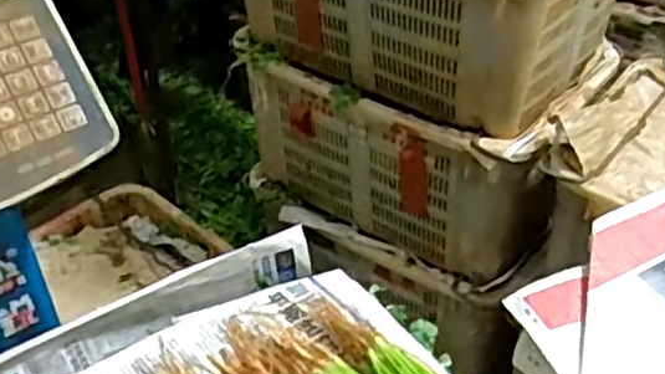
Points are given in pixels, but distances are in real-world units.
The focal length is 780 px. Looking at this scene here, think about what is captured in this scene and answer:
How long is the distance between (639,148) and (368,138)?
1.605ft

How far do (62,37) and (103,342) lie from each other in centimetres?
26.4

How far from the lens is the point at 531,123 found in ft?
4.353

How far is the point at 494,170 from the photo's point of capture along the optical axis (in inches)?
50.66

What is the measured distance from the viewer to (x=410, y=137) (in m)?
1.375

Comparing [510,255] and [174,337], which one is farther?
[510,255]

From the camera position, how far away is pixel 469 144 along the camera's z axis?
1.284m

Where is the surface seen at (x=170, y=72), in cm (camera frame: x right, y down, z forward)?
(-55.9, -39.8, 273.1)

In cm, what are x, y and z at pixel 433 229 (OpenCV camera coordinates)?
(19.5, 8.2, 149.6)

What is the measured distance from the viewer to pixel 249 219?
6.860ft

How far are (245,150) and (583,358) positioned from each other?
5.512ft

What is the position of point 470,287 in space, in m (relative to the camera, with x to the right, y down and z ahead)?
(0.269, 0.195, 1.499)

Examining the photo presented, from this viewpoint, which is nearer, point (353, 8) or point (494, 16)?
point (494, 16)

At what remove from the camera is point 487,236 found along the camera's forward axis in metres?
1.464

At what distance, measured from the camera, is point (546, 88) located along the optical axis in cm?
132.3

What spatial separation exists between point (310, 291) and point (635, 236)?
38.9 cm

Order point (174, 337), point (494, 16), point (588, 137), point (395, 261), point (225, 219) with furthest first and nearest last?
point (225, 219)
point (395, 261)
point (588, 137)
point (494, 16)
point (174, 337)

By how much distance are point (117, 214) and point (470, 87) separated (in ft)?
2.955

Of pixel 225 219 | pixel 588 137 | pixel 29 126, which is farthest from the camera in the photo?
pixel 225 219

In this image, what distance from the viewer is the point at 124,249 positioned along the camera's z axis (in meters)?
1.668

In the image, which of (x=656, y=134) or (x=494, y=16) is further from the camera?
(x=656, y=134)

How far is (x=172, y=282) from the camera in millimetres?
708

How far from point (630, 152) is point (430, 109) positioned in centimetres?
35.9
